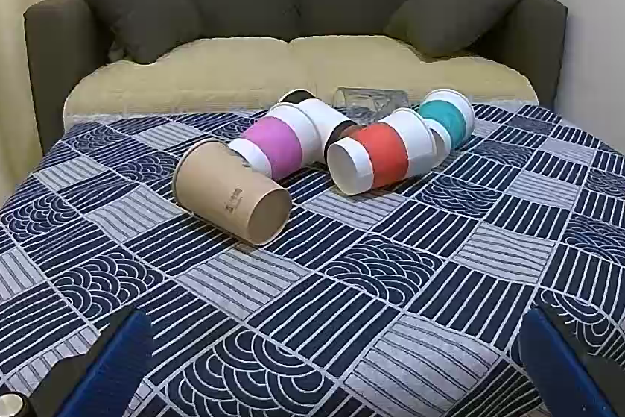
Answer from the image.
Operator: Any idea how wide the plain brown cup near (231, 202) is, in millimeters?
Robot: 56 mm
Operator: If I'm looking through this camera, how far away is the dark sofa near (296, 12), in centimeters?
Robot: 140.8 cm
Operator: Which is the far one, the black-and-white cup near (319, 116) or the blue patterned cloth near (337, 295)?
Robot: the black-and-white cup
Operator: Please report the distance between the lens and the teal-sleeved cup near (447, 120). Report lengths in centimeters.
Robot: 50.5 cm
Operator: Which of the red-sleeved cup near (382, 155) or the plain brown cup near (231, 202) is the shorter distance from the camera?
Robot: the plain brown cup
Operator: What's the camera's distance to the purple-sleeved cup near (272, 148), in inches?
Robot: 17.0 in
